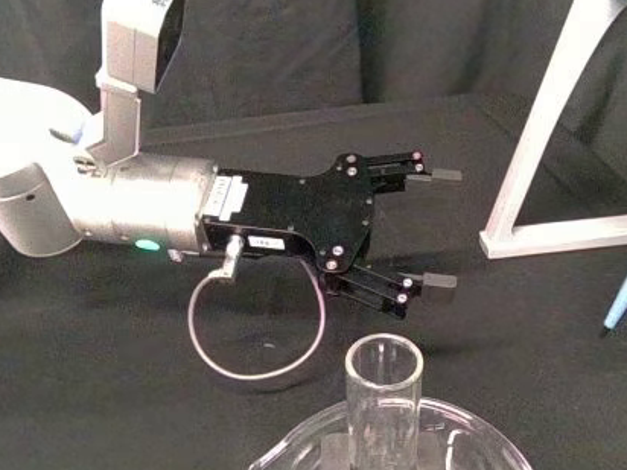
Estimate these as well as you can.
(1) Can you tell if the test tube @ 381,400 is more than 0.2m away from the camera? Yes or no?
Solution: no
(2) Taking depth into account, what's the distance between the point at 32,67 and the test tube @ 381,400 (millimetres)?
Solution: approx. 753mm
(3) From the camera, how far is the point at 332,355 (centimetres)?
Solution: approx. 41.2cm
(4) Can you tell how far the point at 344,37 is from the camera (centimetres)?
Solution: approx. 72.9cm
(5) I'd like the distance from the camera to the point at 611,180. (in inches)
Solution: approx. 22.6in
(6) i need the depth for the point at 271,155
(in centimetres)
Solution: approx. 68.0cm
